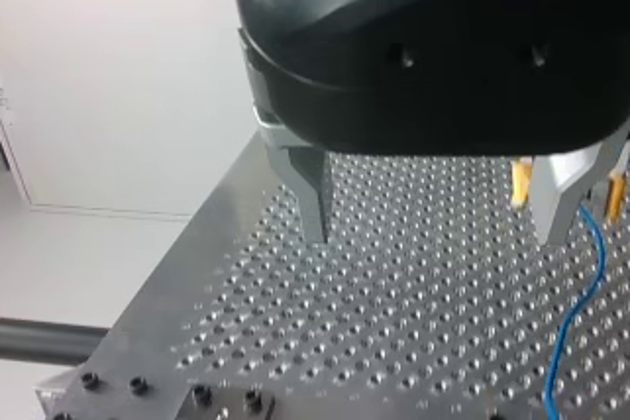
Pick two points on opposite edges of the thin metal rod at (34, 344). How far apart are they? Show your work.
True size: about 2.6 cm
Edge pixels: (33, 360), (37, 322)
Size in the image = sqrt((37 - 33)^2 + (360 - 322)^2) = 38 px
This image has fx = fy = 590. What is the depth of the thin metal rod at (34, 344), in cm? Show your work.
Distance from the camera = focal length * true size / size in the image = 590 * 2.6 / 38 = 40.4 cm
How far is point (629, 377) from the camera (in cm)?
37.1
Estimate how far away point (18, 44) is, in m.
1.51
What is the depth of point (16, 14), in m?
1.47
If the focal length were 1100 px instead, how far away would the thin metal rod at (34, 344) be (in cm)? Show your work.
Distance from the camera = focal length * true size / size in the image = 1100 * 2.6 / 38 = 75.3 cm
